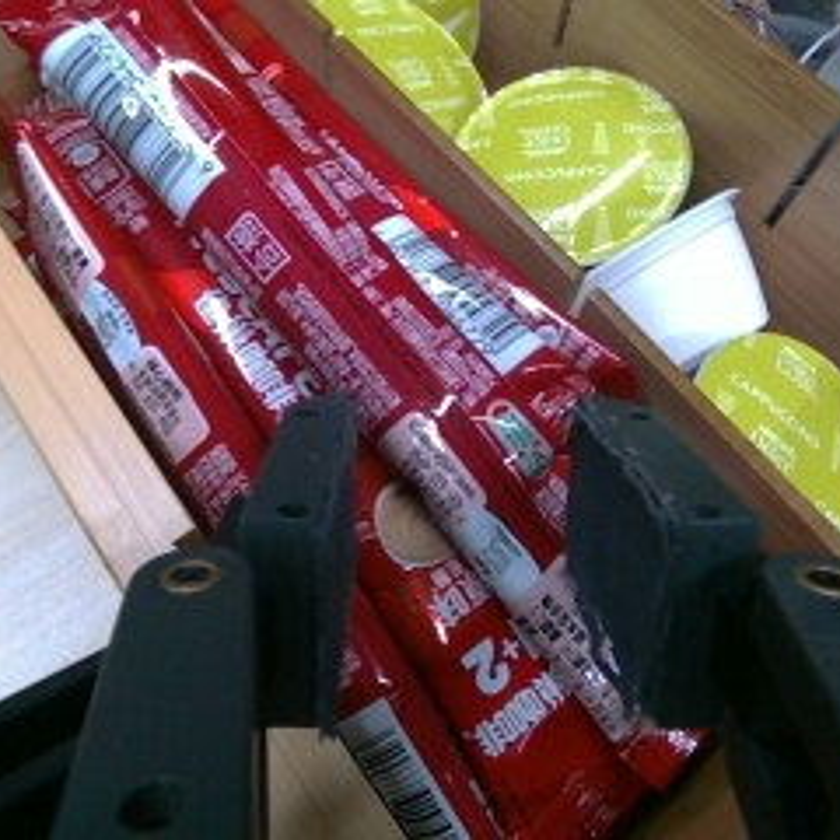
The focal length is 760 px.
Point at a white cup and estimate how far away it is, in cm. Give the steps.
Location: (691, 271)
Edge pixels: (646, 238), (709, 347)
Apparent size = √((709 - 646)² + (347 - 238)²) = 126 px
Physical size ≈ 2.5 cm
Distance from the camera = focal length · physical size / apparent size = 760 · 2.5 / 126 = 15.1 cm
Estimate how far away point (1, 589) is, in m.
0.17
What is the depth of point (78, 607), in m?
0.17
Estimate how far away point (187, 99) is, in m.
0.13
